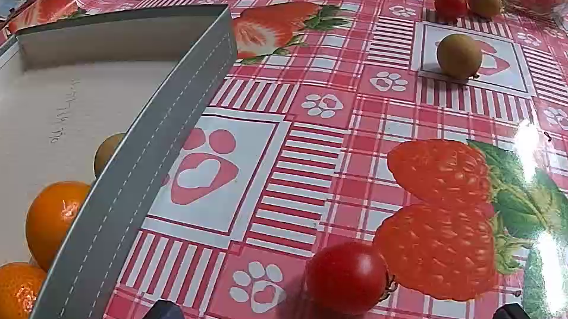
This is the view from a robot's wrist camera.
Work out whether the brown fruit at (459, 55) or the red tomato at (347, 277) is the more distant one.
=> The brown fruit
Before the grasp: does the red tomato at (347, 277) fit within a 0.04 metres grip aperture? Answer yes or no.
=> Yes
